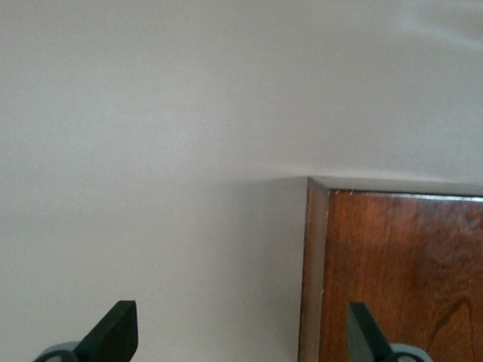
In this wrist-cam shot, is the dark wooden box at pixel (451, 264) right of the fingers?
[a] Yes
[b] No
a
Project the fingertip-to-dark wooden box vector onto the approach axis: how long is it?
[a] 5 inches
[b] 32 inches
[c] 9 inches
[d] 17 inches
c
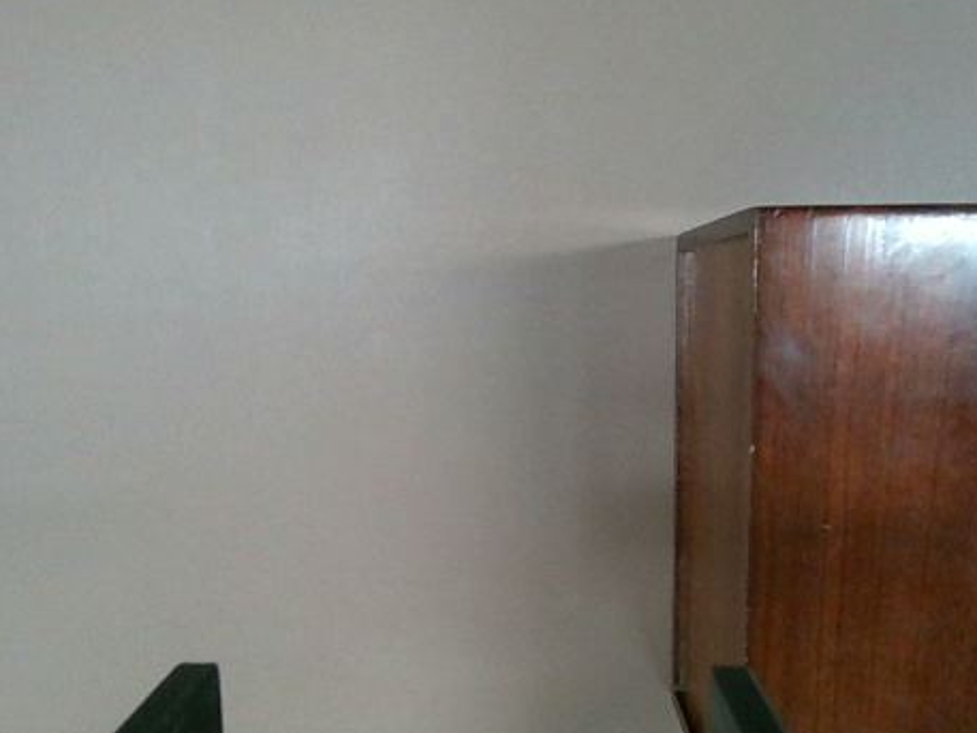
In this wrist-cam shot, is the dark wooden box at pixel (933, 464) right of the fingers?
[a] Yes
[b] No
a
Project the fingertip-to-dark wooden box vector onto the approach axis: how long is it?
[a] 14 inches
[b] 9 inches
b
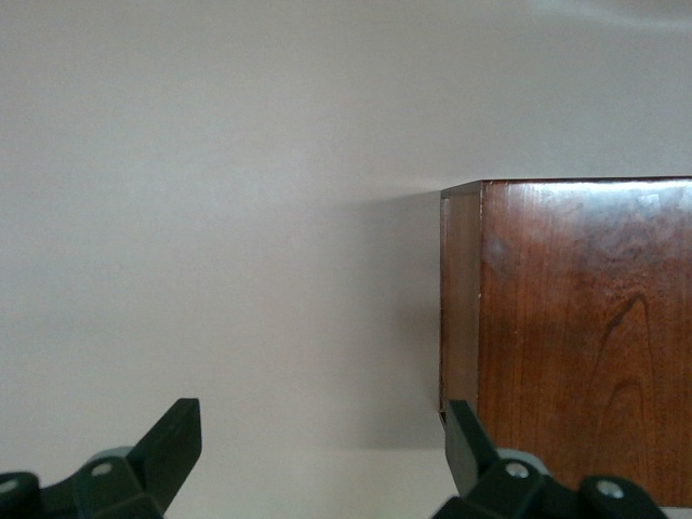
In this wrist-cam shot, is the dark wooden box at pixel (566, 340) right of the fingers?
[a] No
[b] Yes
b
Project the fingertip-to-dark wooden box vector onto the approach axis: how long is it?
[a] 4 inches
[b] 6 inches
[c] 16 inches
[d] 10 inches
d
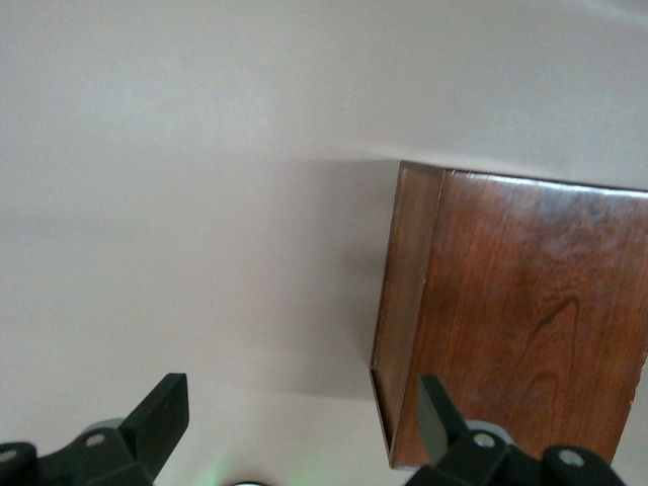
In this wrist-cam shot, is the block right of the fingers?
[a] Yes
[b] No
a
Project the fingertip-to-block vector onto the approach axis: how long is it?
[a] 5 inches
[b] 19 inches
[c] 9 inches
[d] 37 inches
c
